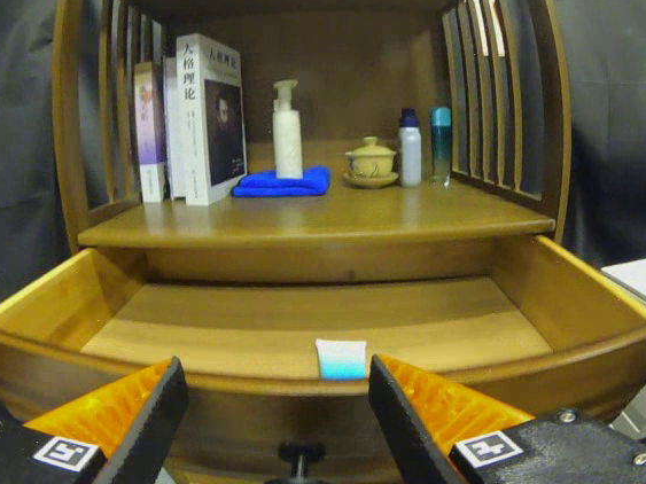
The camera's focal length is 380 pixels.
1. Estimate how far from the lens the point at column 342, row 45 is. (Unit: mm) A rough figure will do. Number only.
592
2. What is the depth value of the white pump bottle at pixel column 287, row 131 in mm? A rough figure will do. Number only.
541
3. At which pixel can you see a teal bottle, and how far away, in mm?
column 441, row 145, 573 mm
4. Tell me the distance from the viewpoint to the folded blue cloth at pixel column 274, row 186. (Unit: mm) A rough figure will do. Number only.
531
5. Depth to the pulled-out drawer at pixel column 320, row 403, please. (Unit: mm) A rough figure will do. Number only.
151
